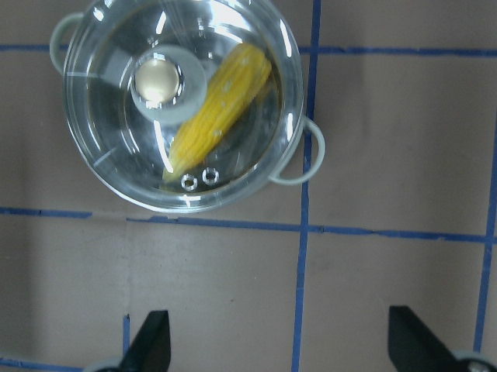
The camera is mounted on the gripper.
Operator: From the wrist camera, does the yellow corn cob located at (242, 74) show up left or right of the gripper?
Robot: left
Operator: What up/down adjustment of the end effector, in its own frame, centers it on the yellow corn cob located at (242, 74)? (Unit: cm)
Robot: up by 15.2
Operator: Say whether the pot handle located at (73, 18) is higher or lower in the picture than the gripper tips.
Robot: higher
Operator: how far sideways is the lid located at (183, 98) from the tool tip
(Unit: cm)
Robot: left by 6.8
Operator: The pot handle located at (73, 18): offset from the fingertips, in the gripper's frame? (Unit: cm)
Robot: left by 19.7; up by 20.7; forward by 23.9
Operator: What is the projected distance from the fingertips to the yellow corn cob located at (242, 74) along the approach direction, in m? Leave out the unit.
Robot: 0.247
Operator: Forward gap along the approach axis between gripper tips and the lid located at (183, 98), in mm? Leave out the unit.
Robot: 158
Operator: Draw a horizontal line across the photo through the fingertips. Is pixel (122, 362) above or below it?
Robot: below
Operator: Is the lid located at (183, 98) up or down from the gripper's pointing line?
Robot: up
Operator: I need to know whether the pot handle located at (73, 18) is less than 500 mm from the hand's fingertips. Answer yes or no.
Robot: yes
